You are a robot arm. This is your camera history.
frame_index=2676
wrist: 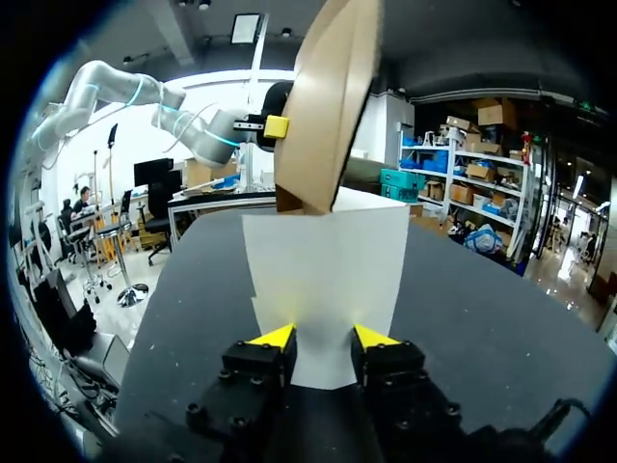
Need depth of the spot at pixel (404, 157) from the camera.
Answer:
around 3.23 m
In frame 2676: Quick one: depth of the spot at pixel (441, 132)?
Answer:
around 2.44 m
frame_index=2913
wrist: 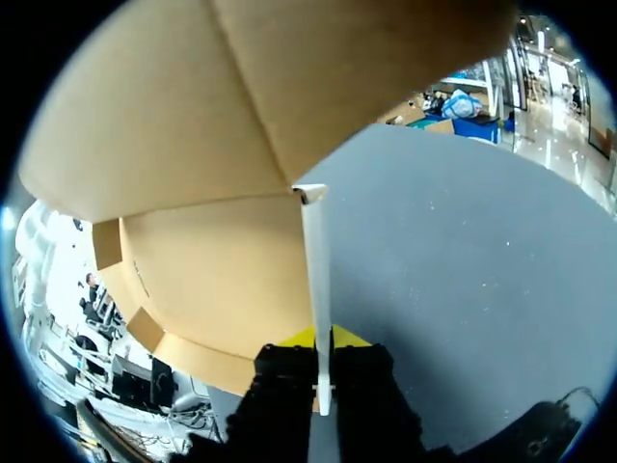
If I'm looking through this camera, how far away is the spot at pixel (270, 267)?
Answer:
around 0.11 m
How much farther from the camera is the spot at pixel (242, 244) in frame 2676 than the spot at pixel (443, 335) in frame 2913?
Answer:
0.25 m
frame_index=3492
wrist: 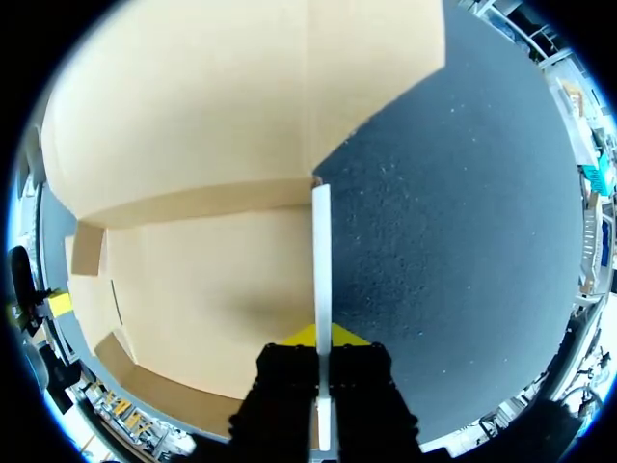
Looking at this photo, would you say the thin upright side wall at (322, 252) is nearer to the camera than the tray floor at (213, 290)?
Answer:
yep
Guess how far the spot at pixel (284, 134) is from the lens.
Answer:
around 0.10 m
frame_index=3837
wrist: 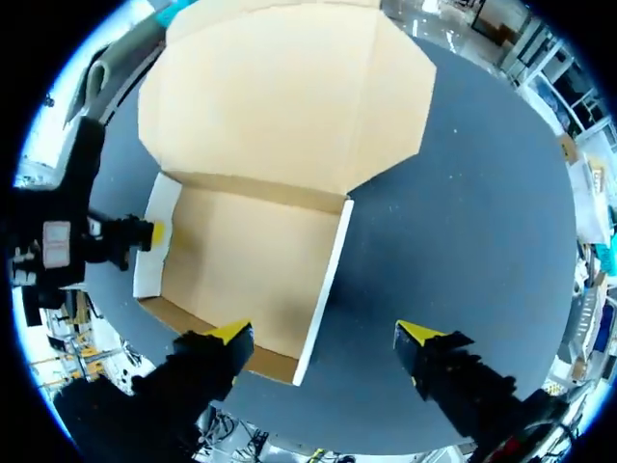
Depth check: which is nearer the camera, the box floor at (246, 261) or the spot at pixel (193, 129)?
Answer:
the spot at pixel (193, 129)
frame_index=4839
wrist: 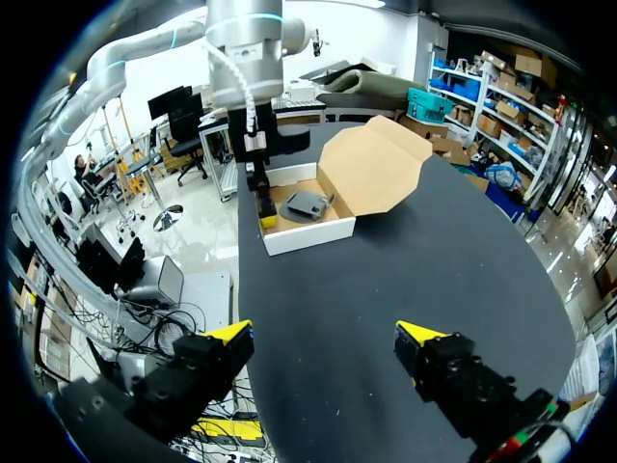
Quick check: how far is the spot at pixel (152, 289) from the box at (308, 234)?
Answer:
around 0.96 m
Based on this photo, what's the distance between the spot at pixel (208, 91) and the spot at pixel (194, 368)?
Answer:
around 3.26 m
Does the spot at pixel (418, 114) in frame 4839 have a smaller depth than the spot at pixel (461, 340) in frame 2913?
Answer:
nope
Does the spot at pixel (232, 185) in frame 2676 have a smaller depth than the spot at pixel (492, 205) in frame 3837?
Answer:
nope
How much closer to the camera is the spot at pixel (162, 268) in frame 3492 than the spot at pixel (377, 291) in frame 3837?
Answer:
0.06 m
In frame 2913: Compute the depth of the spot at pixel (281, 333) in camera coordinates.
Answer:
around 0.13 m
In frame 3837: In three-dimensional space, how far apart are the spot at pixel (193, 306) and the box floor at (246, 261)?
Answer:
around 0.08 m
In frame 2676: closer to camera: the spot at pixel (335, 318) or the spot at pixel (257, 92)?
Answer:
the spot at pixel (335, 318)
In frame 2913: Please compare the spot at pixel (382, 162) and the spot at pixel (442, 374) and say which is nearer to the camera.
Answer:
the spot at pixel (442, 374)
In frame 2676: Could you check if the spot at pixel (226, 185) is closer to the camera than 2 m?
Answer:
yep
